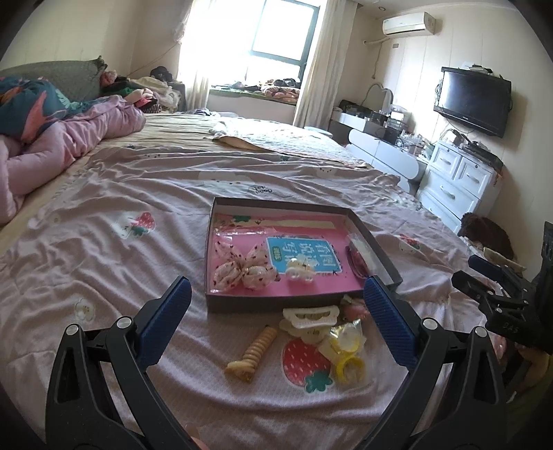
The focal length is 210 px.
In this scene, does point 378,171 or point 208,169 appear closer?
point 208,169

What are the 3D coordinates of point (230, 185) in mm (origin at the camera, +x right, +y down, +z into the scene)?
(-117, -89, 529)

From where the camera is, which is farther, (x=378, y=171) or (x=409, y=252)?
(x=378, y=171)

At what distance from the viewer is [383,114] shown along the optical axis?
2.091 meters

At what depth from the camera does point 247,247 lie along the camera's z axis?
34.9 cm

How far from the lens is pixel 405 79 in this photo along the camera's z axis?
173.0cm

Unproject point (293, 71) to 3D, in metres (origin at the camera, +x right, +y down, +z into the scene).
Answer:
(0.284, -2.334, 2.753)

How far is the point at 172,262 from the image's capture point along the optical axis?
28.2cm

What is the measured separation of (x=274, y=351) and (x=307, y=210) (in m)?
0.304

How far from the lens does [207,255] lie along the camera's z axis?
0.269m

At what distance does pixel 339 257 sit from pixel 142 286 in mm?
325

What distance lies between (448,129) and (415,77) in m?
0.846

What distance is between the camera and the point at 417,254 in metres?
0.420

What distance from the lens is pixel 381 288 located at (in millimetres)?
92

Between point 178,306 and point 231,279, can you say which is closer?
point 178,306

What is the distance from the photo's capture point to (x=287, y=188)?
1.877 feet

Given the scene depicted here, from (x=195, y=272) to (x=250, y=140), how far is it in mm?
825

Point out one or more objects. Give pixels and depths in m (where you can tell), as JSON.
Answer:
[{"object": "box", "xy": [373, 250], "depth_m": 0.381}, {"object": "bow", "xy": [243, 268], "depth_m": 0.285}, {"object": "spiral tie", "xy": [252, 353]}, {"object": "bed", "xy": [103, 242], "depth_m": 0.270}, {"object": "yellow rings", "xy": [347, 349]}, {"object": "pale clip", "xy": [300, 268], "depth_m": 0.296}]
